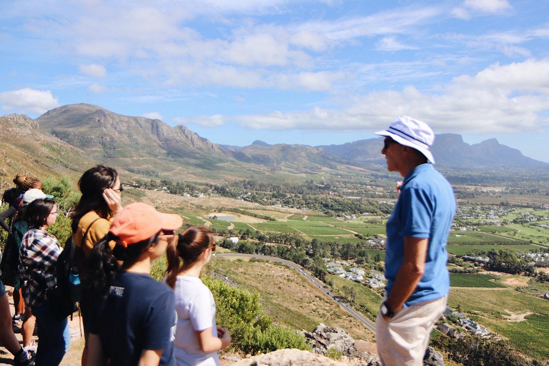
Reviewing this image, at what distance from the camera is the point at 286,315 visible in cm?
2319

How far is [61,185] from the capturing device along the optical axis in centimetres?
1969

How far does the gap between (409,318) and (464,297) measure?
4666 cm

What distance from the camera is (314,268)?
151ft

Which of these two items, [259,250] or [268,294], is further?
[259,250]

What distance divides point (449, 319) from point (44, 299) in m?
37.0

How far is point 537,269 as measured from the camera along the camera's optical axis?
178 feet

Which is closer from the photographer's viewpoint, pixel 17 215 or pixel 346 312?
pixel 17 215

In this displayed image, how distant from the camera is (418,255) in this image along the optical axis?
189 cm

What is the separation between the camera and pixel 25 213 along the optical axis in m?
3.26

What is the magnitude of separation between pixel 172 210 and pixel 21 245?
236 ft

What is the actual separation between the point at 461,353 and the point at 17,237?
2479cm

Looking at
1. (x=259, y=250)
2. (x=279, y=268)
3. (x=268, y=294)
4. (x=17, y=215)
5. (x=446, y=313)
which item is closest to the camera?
(x=17, y=215)

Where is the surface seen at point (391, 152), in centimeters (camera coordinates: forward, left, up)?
(225, -77, 20)

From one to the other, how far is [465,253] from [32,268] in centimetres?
7047

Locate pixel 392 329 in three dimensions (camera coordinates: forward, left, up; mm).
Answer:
(2064, -713, -889)

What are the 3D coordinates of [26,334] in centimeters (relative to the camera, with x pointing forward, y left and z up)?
(373, 271, -166)

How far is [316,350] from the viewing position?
6.99 metres

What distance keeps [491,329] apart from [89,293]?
39132 millimetres

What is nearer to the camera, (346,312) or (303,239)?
(346,312)

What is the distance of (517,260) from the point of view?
55.9 meters

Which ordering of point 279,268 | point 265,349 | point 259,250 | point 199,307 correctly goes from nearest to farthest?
point 199,307 → point 265,349 → point 279,268 → point 259,250

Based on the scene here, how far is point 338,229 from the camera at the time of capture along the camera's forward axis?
7894 cm
